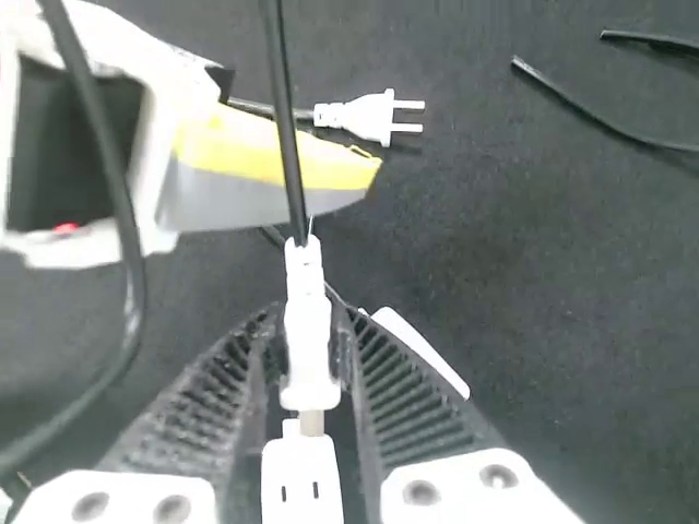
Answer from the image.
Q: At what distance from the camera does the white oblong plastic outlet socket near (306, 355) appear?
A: It's about 12.2 centimeters away.
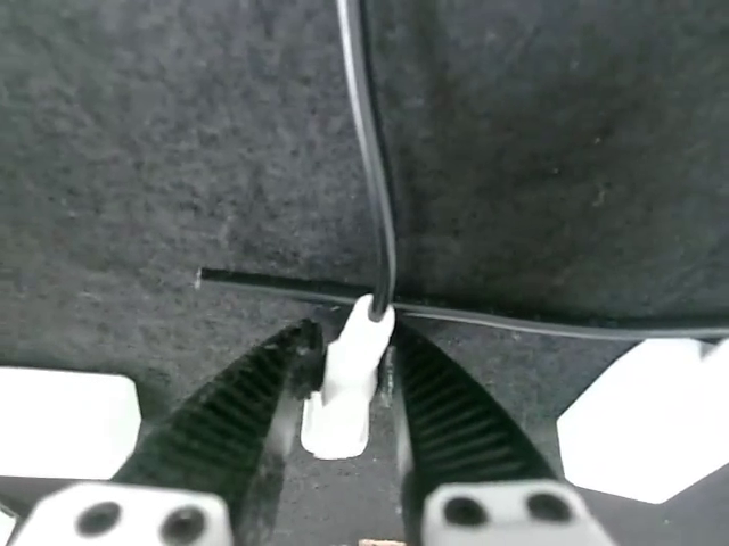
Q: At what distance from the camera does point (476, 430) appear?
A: It's about 9.2 centimeters away.
